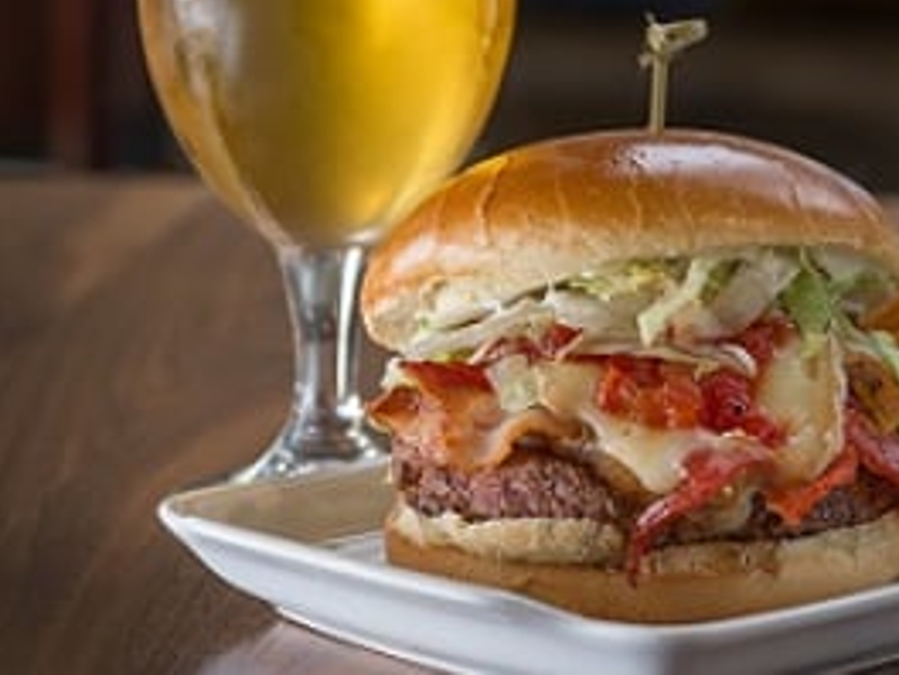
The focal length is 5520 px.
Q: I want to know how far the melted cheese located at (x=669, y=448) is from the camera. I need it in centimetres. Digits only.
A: 114.8
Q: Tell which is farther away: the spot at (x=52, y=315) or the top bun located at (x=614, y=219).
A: spot at (x=52, y=315)
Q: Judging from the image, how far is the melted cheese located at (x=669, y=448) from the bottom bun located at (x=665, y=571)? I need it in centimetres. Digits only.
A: 2.7
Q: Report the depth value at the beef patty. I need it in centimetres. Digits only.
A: 114.4
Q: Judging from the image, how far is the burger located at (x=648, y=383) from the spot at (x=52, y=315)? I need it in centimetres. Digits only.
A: 37.5
